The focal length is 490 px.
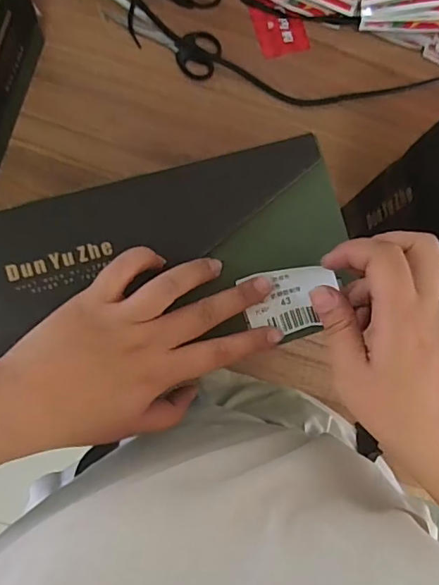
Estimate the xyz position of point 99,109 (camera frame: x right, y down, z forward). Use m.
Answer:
(-0.156, -0.236, 0.670)

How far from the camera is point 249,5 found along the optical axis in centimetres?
70.9

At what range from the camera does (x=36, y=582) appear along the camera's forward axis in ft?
0.623

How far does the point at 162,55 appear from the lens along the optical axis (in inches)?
26.88

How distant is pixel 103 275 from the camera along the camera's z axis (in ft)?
0.939

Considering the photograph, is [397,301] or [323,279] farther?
[323,279]

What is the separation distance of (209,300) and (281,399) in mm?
191

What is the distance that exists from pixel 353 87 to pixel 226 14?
19.8 centimetres

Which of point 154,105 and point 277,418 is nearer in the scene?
point 277,418

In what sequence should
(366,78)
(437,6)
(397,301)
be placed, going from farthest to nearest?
(366,78)
(437,6)
(397,301)

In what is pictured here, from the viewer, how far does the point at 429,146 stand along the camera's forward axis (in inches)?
16.77

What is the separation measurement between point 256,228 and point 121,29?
0.487m

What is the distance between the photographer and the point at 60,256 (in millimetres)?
311

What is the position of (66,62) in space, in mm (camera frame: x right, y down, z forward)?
(-197, -295, 671)

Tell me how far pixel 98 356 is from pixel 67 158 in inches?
17.55

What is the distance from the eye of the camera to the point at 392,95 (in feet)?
2.343

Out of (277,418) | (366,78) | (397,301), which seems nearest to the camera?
(397,301)

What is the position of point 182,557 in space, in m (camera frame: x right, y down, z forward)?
(-0.016, 0.110, 0.198)

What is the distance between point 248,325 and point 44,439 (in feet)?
0.461

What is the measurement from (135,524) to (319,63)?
0.666 m

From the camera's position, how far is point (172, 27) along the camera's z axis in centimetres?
68.9

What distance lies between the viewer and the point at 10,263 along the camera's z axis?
0.307 metres

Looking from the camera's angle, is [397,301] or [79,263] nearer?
[397,301]
